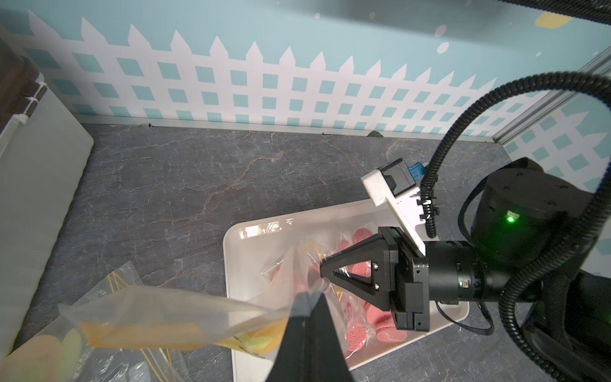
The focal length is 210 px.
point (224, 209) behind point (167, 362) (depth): 4.2 inches
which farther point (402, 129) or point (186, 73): point (402, 129)
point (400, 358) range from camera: 13.1 inches
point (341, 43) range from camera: 15.2 inches
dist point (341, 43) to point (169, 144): 14.6 inches
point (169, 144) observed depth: 16.4 inches
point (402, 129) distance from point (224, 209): 19.9 inches
